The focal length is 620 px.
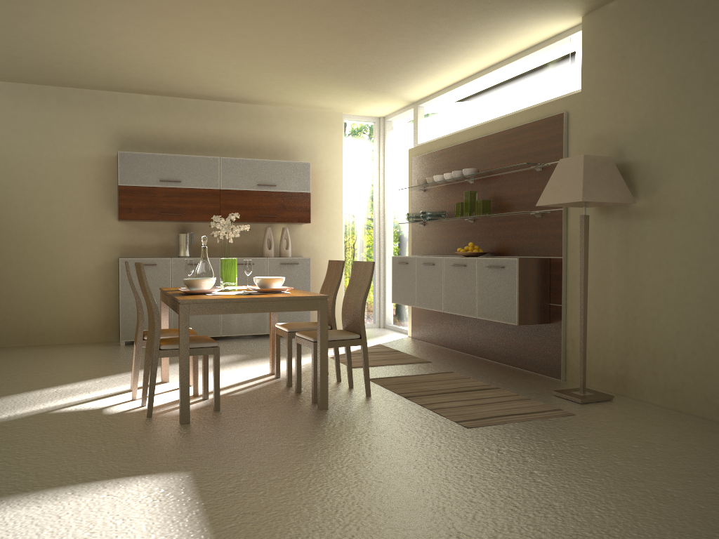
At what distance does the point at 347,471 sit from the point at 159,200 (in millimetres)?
5148

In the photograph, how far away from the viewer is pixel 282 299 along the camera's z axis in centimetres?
417

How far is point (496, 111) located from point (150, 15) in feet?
11.1

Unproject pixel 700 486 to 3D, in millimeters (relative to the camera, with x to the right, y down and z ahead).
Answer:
(1588, 1009, 2900)

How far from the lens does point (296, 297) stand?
13.8ft

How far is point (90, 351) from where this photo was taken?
6819mm

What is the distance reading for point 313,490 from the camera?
2.85 m

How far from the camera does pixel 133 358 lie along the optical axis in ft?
15.9

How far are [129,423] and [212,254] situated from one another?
4140 mm

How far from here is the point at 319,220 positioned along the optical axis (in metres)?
8.44

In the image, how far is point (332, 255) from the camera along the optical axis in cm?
853

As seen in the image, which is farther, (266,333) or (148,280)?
(266,333)

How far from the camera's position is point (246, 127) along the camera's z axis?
8.03 m

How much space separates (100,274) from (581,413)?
5663 millimetres

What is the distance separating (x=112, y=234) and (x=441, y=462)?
5603mm

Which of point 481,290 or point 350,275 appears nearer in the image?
point 481,290

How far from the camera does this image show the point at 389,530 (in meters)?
2.43

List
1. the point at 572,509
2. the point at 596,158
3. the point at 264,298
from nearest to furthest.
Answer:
the point at 572,509, the point at 264,298, the point at 596,158

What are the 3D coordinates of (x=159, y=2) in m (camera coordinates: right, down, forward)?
(-1.53, -2.04, 4.76)

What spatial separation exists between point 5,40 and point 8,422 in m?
3.59

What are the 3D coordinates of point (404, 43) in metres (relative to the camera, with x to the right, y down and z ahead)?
(0.41, -2.07, 5.70)

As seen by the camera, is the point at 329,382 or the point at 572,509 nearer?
the point at 572,509

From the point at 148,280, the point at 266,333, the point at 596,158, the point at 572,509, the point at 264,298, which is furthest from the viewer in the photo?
the point at 266,333
